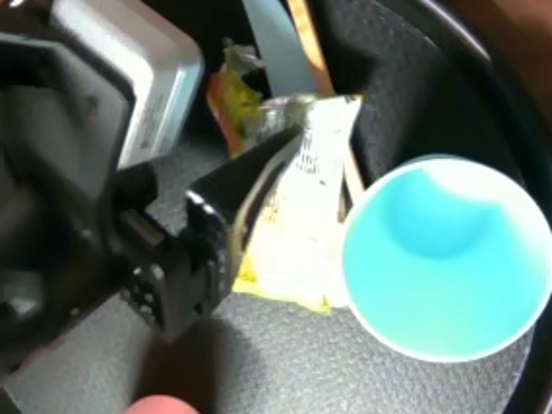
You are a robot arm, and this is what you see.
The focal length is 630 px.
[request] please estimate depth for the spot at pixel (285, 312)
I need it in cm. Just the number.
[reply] 33.9
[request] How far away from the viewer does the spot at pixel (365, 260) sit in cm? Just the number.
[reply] 26.3
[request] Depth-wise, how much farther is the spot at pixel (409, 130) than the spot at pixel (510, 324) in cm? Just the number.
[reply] 7.1
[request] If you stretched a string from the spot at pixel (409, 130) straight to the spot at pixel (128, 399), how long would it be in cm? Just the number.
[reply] 22.5
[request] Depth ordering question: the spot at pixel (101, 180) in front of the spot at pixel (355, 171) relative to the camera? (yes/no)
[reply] yes
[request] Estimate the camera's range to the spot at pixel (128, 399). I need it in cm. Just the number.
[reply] 37.2
